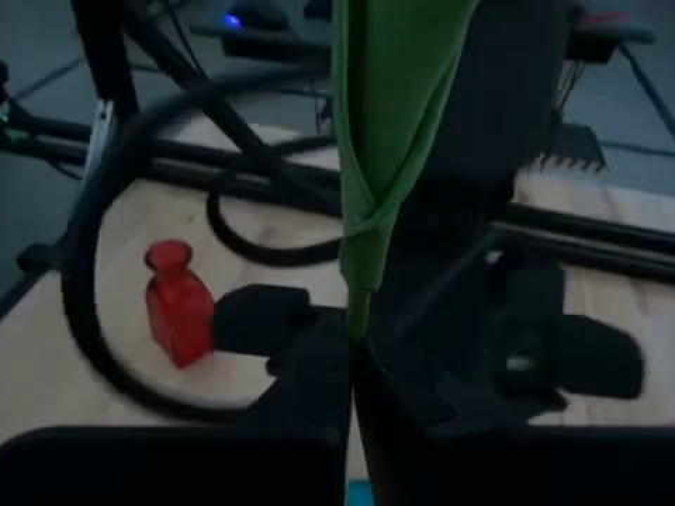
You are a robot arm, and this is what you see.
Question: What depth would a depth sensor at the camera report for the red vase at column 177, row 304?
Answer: 36.4 cm.

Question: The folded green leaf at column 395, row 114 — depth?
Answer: 8.0 cm.

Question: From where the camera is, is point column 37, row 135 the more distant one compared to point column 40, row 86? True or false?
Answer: False.

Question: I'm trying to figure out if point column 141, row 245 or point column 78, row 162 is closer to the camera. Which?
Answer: Point column 141, row 245.

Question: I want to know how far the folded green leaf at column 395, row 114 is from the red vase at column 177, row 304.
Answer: 32.4 cm.

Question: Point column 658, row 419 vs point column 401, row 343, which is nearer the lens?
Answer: Point column 401, row 343.

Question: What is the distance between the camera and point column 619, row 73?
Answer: 315.9 cm.

